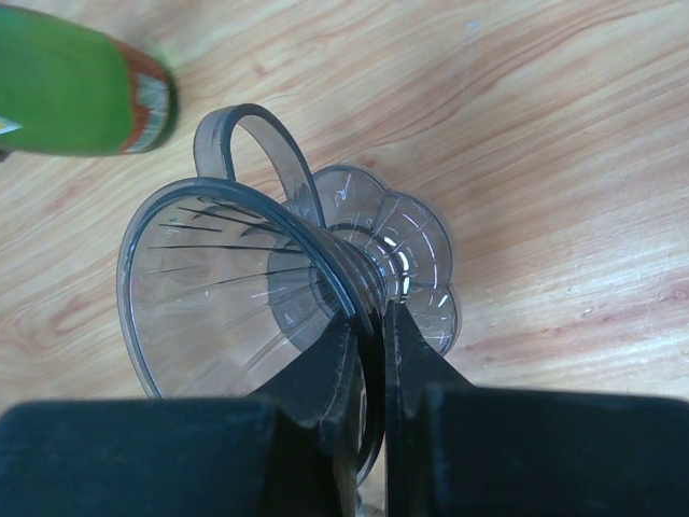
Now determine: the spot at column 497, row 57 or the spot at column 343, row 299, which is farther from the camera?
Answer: the spot at column 497, row 57
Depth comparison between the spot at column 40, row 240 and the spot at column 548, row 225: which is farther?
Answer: the spot at column 40, row 240
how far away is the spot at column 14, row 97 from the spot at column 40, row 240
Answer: 19 centimeters
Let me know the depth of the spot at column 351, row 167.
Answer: 24 centimeters
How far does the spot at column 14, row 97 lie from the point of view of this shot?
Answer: 21 centimeters
